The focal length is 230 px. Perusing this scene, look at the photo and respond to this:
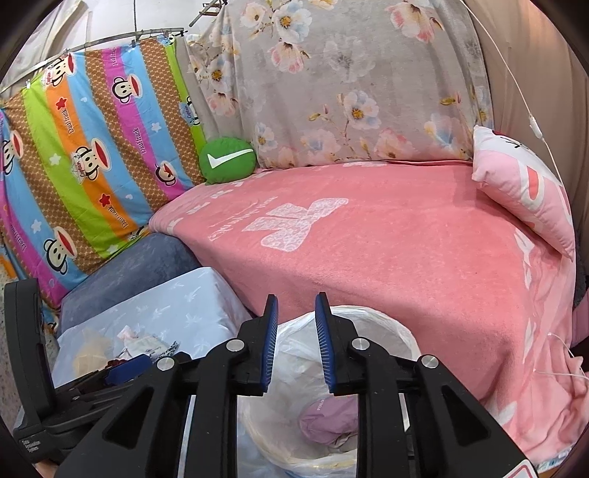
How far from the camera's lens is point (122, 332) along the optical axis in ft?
1.17

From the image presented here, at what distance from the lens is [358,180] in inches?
28.92

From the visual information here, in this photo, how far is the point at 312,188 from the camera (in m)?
0.78

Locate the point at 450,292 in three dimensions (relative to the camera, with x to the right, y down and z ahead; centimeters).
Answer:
(23.1, 6.8, 28.2)

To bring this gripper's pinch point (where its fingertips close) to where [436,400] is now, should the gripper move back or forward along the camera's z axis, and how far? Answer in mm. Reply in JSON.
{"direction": "back", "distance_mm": 80}

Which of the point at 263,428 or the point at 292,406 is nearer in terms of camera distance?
the point at 263,428

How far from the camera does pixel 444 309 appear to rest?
0.882 feet

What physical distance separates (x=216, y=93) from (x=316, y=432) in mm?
1501

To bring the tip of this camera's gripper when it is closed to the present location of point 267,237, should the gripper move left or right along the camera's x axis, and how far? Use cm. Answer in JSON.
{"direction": "left", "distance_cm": 6.9}

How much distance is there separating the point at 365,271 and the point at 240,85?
1.16 meters

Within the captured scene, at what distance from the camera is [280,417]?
31.1 centimetres

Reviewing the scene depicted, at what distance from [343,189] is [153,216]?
100.6cm

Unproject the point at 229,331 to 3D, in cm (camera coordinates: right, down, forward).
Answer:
(-12.4, 15.8, 39.8)

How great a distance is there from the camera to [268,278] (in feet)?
1.65

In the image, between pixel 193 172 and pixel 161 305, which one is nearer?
pixel 161 305

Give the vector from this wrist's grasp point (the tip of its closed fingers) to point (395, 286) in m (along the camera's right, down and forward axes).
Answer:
(0.153, 0.024, 0.199)

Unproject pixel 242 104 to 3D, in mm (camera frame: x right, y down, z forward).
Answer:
(-297, -790, 1054)

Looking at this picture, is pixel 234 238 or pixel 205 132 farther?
pixel 205 132

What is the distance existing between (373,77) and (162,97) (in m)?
1.10

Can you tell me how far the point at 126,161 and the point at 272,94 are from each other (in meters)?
0.81

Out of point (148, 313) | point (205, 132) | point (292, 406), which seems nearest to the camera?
point (292, 406)

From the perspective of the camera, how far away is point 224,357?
0.07 meters

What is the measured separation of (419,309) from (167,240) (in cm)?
96.2

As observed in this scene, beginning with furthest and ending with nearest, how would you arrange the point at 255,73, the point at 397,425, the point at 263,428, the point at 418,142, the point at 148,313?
the point at 255,73 > the point at 418,142 > the point at 148,313 > the point at 263,428 > the point at 397,425

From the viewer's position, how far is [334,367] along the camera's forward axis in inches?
2.88

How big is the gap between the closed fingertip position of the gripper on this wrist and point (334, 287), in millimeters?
272

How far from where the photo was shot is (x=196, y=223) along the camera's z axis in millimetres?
779
